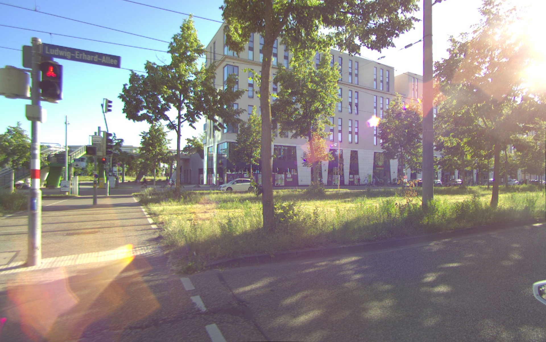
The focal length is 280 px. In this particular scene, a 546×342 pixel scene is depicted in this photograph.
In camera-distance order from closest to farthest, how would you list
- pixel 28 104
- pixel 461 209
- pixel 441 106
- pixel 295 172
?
pixel 28 104, pixel 461 209, pixel 441 106, pixel 295 172

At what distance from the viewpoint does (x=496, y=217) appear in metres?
8.63

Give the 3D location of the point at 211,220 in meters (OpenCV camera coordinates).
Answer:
(-1.74, 1.24, 7.64)

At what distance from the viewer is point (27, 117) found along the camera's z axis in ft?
14.3

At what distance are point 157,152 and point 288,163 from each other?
87.4 feet

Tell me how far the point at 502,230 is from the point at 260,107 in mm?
7195

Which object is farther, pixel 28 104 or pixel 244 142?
pixel 244 142

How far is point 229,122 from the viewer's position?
18296mm

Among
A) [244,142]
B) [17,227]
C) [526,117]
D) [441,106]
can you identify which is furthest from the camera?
[244,142]

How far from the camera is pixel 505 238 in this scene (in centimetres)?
666

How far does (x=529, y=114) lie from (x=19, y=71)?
1331 cm

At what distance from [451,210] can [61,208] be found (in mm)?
14016

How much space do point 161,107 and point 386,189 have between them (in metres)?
17.5

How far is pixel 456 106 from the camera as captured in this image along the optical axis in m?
10.3

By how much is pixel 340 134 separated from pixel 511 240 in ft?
164

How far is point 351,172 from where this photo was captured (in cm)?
5668

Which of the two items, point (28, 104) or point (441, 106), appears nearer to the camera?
point (28, 104)

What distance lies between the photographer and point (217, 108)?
53.1 ft

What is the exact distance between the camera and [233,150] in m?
30.9

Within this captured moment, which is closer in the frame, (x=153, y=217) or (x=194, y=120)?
(x=153, y=217)

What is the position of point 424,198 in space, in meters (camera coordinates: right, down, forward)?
(4.60, 0.74, 8.59)

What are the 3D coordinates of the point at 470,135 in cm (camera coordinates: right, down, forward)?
(764, -140, 1092)

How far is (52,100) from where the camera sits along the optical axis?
4550 mm
